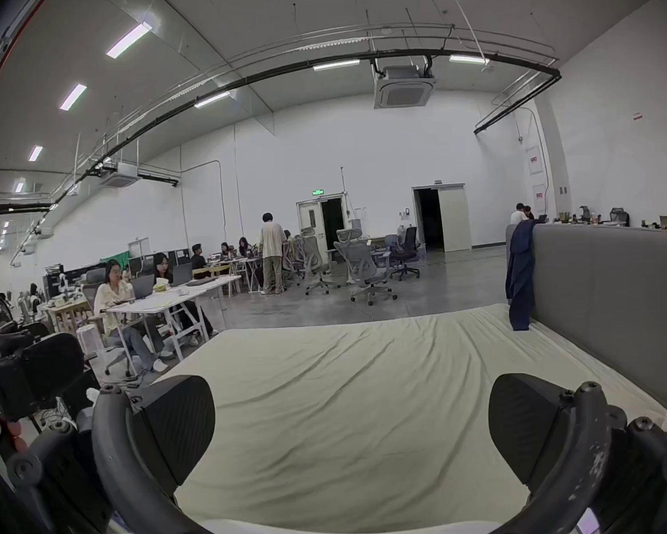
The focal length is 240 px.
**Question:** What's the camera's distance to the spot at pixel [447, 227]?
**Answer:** 689 centimetres

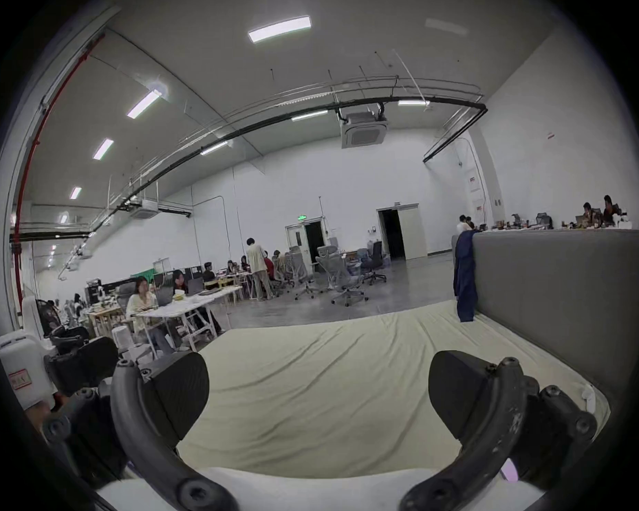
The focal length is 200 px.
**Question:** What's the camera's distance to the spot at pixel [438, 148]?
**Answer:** 527 centimetres

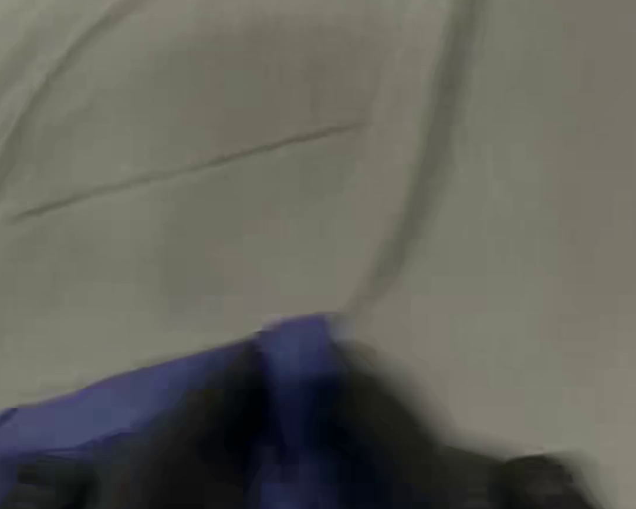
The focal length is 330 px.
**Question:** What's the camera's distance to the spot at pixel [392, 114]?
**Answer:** 13 centimetres

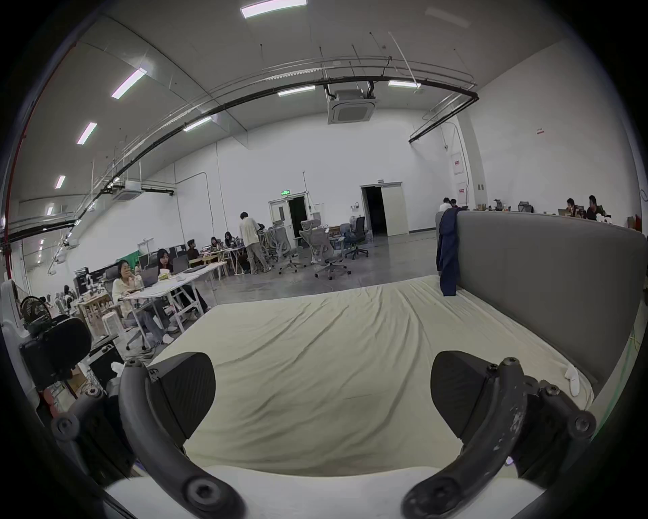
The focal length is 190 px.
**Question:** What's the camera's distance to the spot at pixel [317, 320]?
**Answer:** 110 centimetres

